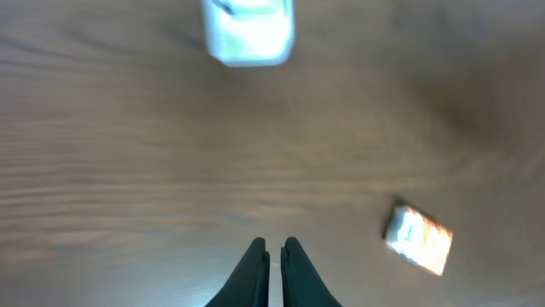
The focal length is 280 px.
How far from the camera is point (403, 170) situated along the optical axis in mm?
386

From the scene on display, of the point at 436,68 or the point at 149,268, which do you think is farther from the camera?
the point at 436,68

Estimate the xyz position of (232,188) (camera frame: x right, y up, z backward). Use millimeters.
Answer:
(-49, -41, -327)

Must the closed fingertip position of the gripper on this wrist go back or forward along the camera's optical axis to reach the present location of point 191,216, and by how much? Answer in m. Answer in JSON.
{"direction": "forward", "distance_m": 0.215}

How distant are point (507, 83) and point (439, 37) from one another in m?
0.146

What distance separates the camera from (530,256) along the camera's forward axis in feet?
1.334

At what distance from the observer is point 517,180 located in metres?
0.430

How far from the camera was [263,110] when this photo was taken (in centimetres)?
35.6

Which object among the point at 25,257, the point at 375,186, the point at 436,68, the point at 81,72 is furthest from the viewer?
the point at 436,68

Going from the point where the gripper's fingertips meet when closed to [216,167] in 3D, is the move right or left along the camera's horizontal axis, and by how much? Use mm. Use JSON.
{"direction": "left", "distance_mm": 68}

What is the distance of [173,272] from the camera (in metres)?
0.295

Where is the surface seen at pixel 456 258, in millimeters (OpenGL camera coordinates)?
(250, -145, -377)

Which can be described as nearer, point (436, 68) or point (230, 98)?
point (230, 98)

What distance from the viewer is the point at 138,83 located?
1.072ft

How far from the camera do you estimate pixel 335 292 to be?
331 millimetres

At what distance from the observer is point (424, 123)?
1.345 feet

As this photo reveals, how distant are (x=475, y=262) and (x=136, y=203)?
0.450 m

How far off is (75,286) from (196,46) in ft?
0.975

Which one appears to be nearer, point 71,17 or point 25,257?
point 25,257

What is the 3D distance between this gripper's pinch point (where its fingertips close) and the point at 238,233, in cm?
23.4

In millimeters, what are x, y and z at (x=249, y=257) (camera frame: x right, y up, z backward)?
(-7, -29, -77)

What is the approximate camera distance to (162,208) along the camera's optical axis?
30.5 centimetres

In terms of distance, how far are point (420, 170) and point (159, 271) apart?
1.177ft

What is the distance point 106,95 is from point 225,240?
21.5 cm

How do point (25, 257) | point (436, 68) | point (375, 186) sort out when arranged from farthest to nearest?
1. point (436, 68)
2. point (375, 186)
3. point (25, 257)

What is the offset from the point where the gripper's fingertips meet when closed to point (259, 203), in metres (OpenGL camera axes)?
(-0.017, -0.026, -0.236)

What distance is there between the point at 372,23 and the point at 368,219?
0.971 ft
